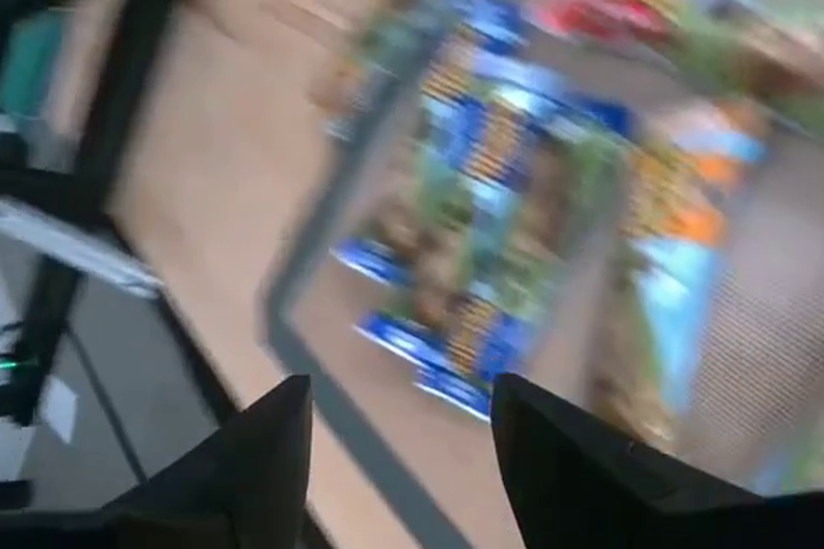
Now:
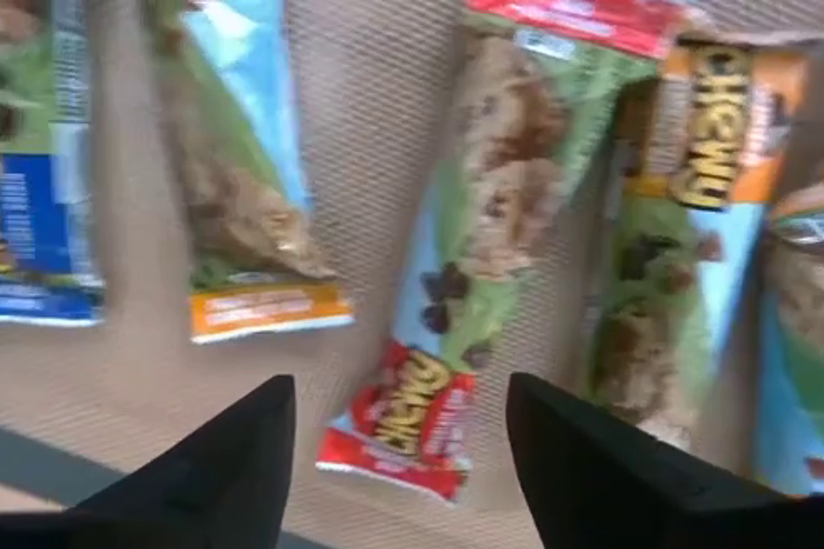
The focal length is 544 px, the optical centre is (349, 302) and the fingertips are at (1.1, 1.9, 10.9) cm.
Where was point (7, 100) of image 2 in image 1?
[516, 285]
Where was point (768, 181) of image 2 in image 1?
out of view
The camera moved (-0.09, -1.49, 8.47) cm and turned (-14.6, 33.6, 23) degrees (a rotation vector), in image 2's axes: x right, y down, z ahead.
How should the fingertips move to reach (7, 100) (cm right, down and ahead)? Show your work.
In image 1: (516, 285)
Lens distortion: small
Without the rotation = (516, 285) rotated by (14.6, -33.6, -23) degrees = (143, 140)
Disparity in x = 143 − 7 = 136 px
Pixels from centre = 143 − 349 = -206 px
Depth = (focal length × move right − pixels from centre × move ahead) / disparity = (544 × (-0.09) − (-206) × 8.47) / 136 = (-48.96 − (-1744.82)) / 136 = 1695.86 / 136 = 12.5 cm
Right of the camera = (x − centre x) × depth / focal length = (7 − 349) × 12.5 / 544 = -7.9 cm
Down from the camera = (y − centre y) × depth / focal length = (100 − 302) × 12.5 / 544 = -4.6 cm
From the fingertips = (right, down, depth) − fingertips = (-7.9, -4.6, 12.5) − (1.1, 1.9, 10.9) = (-9.0, -6.5, 1.6) cm
Between the fingers? no
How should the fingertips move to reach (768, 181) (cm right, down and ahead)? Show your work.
In image 1: out of view, so can't triangulate
Depth ≈ 11.9 cm
Right of the camera = (x − centre x) × depth / focal length = (768 − 349) × 11.9 / 544 = 9.2 cm
Down from the camera = (y − centre y) × depth / focal length = (181 − 302) × 11.9 / 544 = -2.6 cm
From the fingertips = (right, down, depth) − fingertips = (9.2, -2.6, 11.9) − (1.1, 1.9, 10.9) = (8.1, -4.5, 1.0) cm
Between the fingers? no
